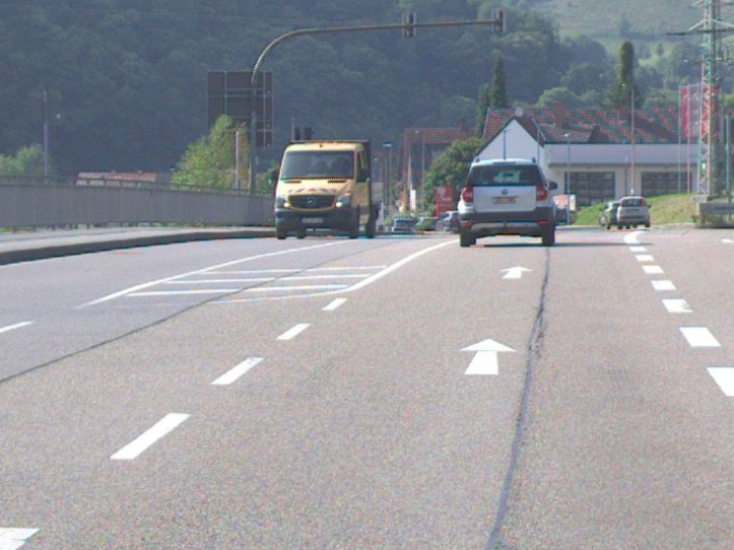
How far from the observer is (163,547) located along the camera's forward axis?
42.6 feet

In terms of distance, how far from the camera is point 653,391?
21.7m

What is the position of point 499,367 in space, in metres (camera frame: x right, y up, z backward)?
(0.91, -0.64, -23.83)

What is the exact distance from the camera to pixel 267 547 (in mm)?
13030

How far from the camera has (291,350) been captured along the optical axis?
2507 centimetres

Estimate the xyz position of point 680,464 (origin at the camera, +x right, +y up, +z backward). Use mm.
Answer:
(1528, -919, -16934)

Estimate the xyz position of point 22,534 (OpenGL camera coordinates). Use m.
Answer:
(-1.31, -0.98, -13.31)

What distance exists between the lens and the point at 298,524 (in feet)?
45.8

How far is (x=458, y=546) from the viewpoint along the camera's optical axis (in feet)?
43.4

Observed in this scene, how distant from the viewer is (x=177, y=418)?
19034 millimetres

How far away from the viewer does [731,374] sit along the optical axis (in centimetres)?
2320

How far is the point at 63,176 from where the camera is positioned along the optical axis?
247 ft
